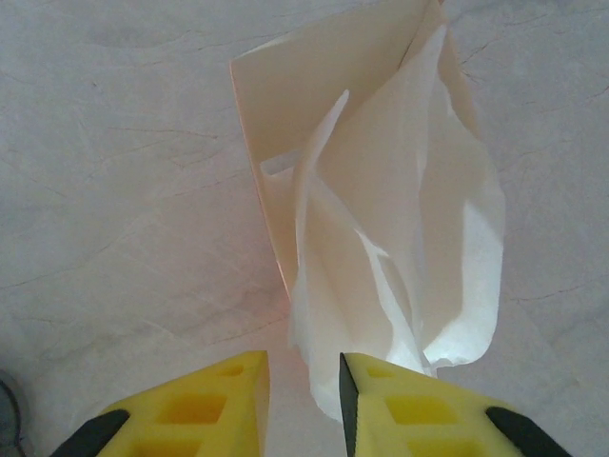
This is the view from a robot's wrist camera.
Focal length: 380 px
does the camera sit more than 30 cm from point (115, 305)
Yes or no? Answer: no
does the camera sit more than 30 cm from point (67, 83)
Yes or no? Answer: no
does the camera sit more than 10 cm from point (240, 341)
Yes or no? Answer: yes
